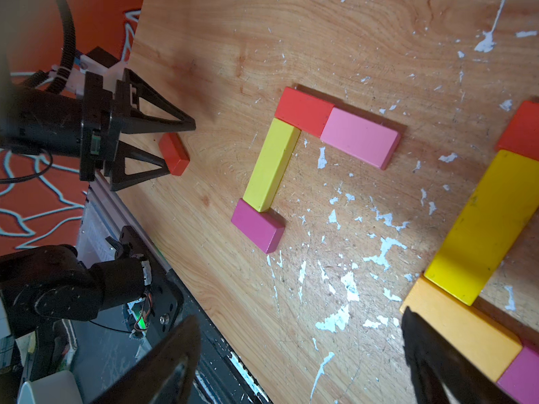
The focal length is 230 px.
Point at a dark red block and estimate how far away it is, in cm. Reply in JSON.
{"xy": [305, 111], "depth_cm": 21.4}
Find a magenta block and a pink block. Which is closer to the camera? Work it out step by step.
Magenta block: pixel (536, 383), depth ~ 12.6 cm
Pink block: pixel (367, 140), depth ~ 18.2 cm
Depths: 12.6 < 18.2
Answer: magenta block
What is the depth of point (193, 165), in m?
0.323
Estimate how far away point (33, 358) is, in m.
0.501
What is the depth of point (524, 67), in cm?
14.7
